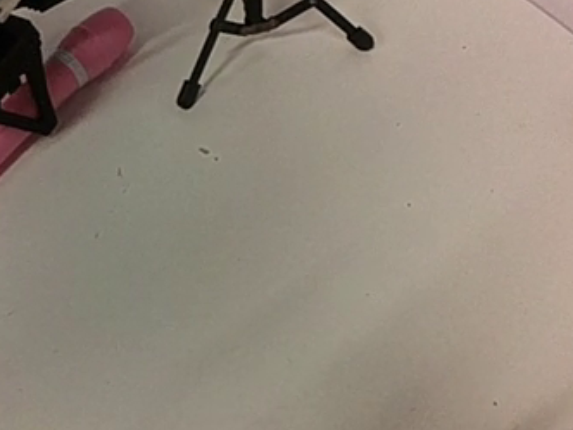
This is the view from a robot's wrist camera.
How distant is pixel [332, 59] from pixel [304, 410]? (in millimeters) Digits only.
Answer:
288
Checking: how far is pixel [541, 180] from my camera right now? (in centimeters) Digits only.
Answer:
42.8
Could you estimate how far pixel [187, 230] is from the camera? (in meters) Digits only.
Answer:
0.392
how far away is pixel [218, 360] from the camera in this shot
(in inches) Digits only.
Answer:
13.6
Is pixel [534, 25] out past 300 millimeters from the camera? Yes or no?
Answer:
Yes.
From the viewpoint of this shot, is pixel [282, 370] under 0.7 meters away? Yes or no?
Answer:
Yes.
